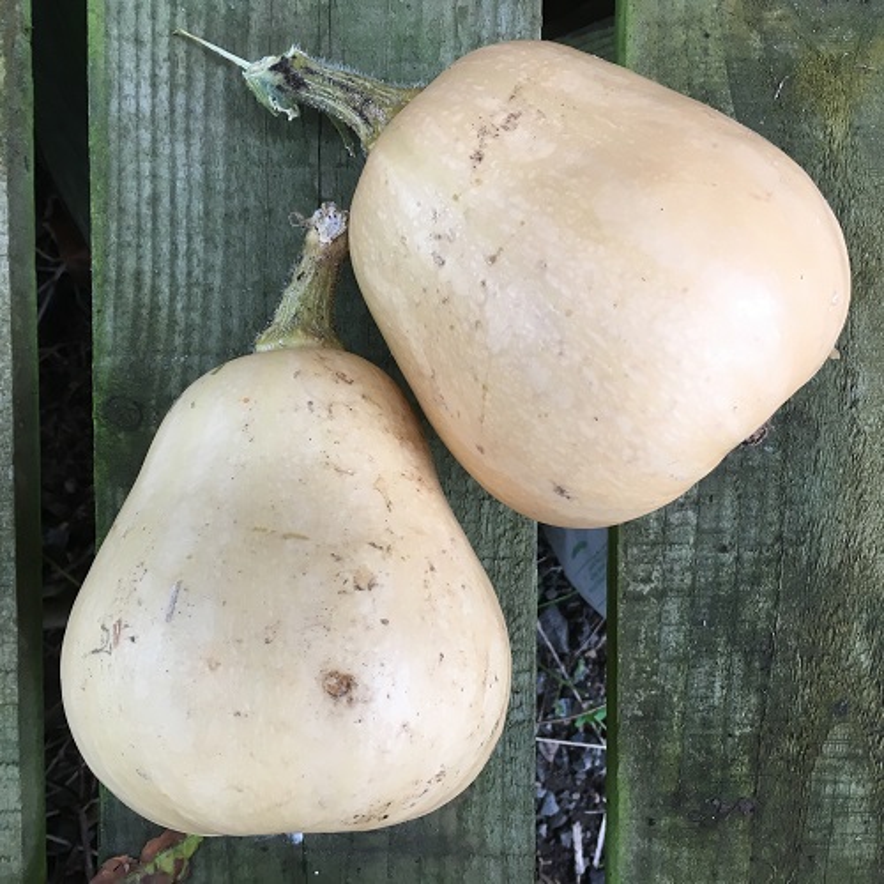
Operator: Tell me how far into the scene the pale beige squash located at (x=579, y=269) sits, measured from the camera.
Robot: Approx. 14.3 in.
Operator: Tell me how far into the scene the spot at (x=499, y=451) sits, measured from the camera.
Robot: Approx. 15.2 in.
Operator: Tell me how far into the scene the curved stem located at (x=320, y=89) sits, measured from the camera.
Robot: Approx. 16.0 in.
Operator: Tell me how far into the scene the spot at (x=331, y=140) sits, measured from the camera.
Robot: Approx. 17.1 in.
Operator: Tell me how far into the scene the spot at (x=837, y=289) sits, measured from the camera.
Robot: Approx. 14.9 in.
Operator: Tell me how far into the scene the spot at (x=559, y=221) sits, measured from the camera.
Robot: Approx. 14.4 in.
